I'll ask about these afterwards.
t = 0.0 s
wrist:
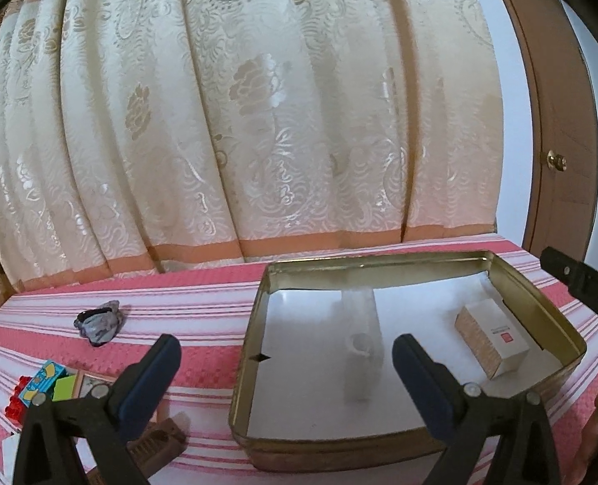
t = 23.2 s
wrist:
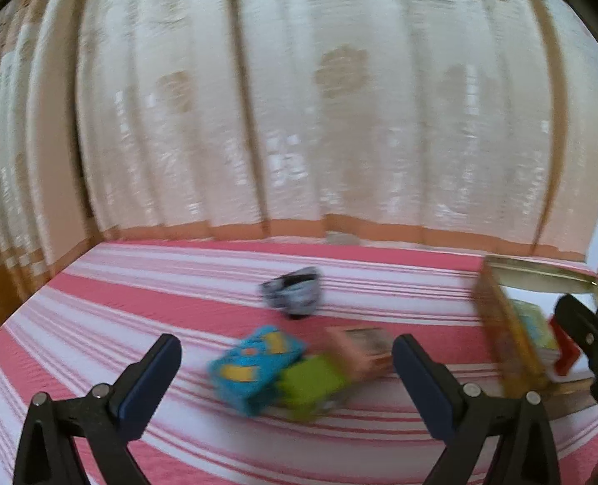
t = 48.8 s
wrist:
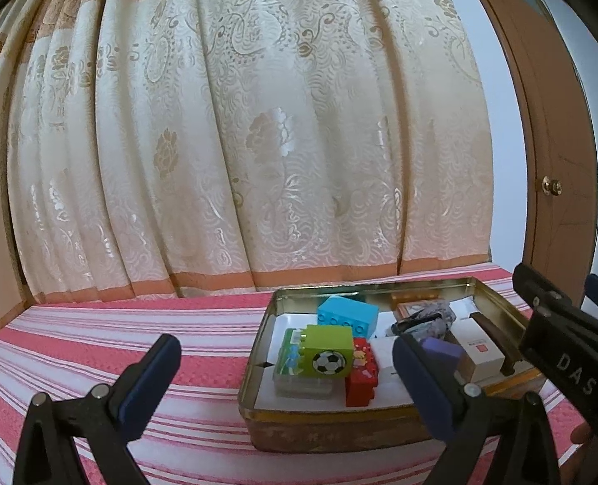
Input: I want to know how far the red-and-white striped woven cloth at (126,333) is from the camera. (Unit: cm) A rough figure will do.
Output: 31 cm
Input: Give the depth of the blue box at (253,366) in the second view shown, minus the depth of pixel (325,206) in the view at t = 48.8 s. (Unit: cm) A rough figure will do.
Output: -26 cm
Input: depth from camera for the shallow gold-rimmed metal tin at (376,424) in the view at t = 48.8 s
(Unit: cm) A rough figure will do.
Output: 13 cm
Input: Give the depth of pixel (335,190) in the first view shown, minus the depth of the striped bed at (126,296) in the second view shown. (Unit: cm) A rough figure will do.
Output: 11 cm
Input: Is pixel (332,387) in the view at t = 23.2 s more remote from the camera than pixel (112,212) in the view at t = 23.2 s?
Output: No
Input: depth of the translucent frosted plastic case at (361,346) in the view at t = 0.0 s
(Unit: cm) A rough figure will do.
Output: 21 cm
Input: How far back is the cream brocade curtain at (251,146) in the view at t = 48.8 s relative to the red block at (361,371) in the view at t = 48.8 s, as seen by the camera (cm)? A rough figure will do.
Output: 20 cm
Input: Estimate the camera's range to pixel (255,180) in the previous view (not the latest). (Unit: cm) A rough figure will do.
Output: 36 cm
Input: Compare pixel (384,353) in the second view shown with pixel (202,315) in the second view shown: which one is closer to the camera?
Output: Pixel (384,353) in the second view shown
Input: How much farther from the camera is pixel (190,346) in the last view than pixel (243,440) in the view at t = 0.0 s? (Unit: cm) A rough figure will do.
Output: 19 cm
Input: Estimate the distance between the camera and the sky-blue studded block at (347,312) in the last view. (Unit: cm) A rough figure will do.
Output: 28 cm
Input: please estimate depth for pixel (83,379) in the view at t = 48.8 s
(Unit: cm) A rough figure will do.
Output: 19 cm
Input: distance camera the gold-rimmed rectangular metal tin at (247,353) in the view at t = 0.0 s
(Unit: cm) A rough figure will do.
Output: 16 cm
